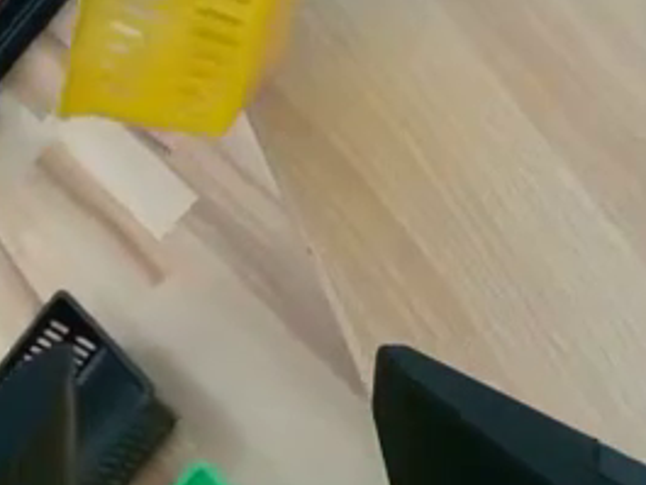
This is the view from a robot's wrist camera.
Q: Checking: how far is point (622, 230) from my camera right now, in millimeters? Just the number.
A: 255
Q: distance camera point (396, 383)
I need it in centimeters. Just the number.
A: 10.3
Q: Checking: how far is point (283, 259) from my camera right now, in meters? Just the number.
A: 0.484
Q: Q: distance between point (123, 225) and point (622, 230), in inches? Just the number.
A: 15.0
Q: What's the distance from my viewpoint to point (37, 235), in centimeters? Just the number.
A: 59.1
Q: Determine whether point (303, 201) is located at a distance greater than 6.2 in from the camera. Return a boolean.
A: True
